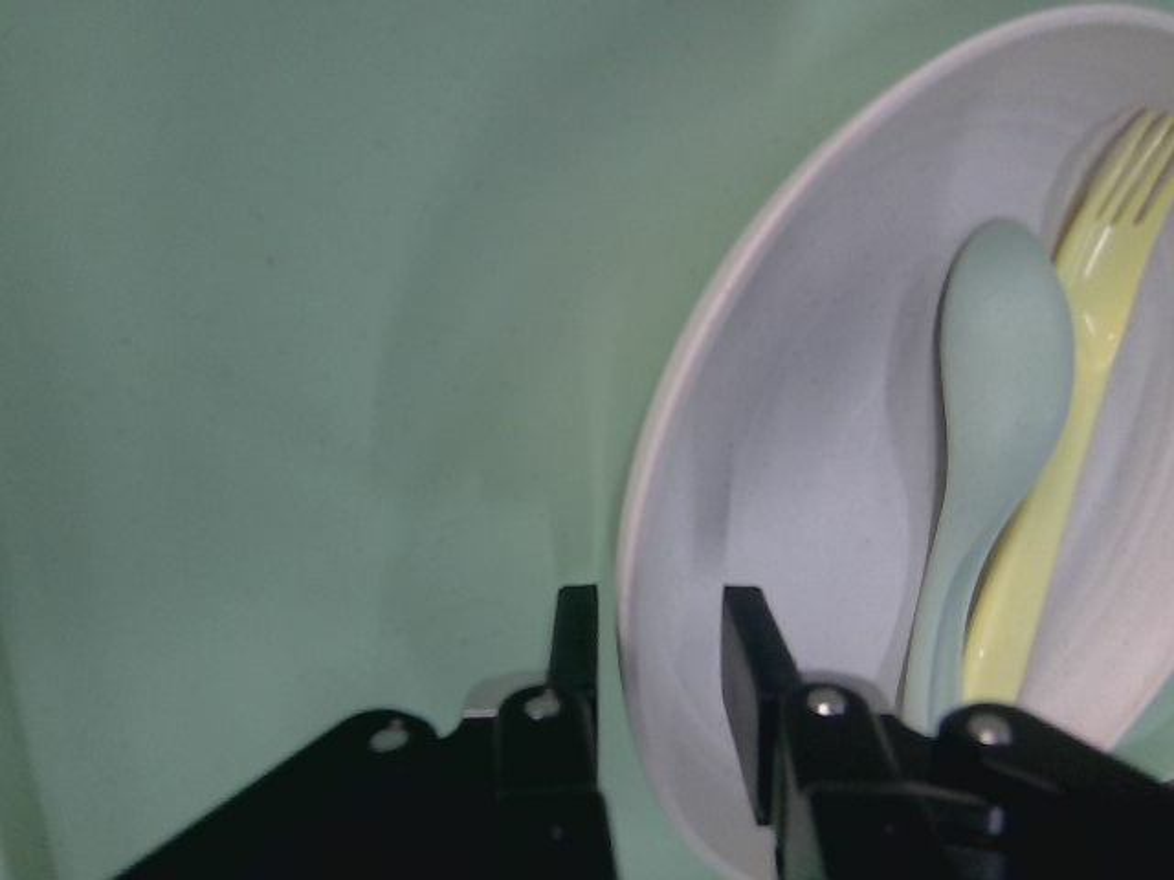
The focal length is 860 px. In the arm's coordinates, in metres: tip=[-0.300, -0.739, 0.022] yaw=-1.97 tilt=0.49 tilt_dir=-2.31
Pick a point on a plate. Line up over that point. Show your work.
Plate: pixel (784, 477)
Going straight down, the gripper lands at: (641, 622)
Gap right in the picture ≈ 0.038 m
Gap up in the picture ≈ 0.020 m
Picture right, in the arm's axes = (cos(yaw), sin(yaw)) = (cos(-1.97), sin(-1.97)) = (-0.389, -0.921)
Picture up, in the arm's axes = (-sin(yaw), cos(yaw)) = (0.921, -0.389)
Move = gap right × picture right + gap up × picture up = 0.038 × (-0.389, -0.921) + 0.020 × (0.921, -0.389) = (0.004, -0.043) m
Target = tip + move = (-0.300, -0.739) + (0.004, -0.043) = (-0.296, -0.782) m
Length of the move = √(0.004² + (-0.043)²) = 0.043 m
Already lined up (within 0.02 m)? 0.043 ≥ 0.02, so no
